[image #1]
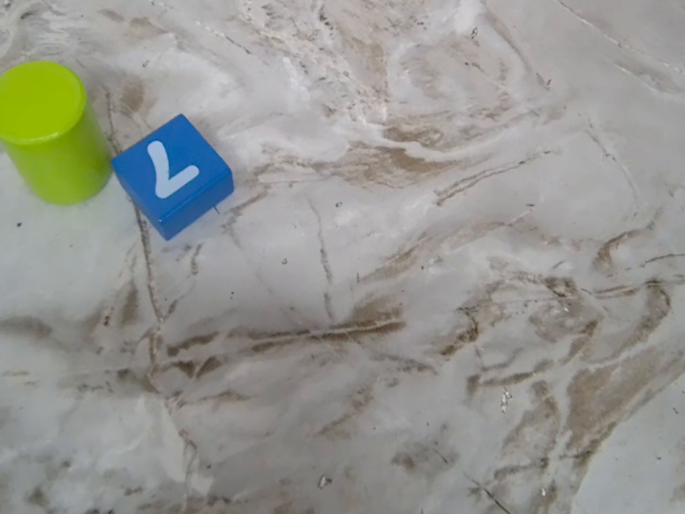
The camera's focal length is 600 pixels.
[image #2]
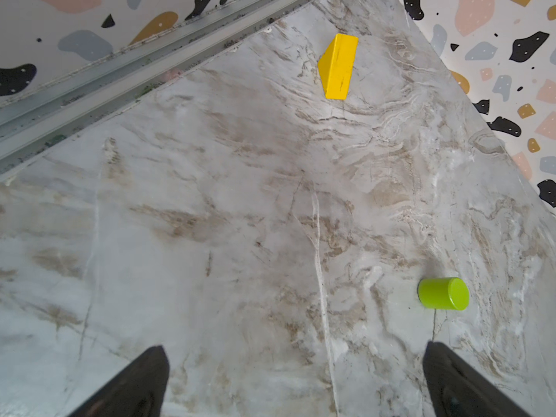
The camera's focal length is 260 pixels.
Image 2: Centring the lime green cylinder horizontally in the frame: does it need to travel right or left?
left

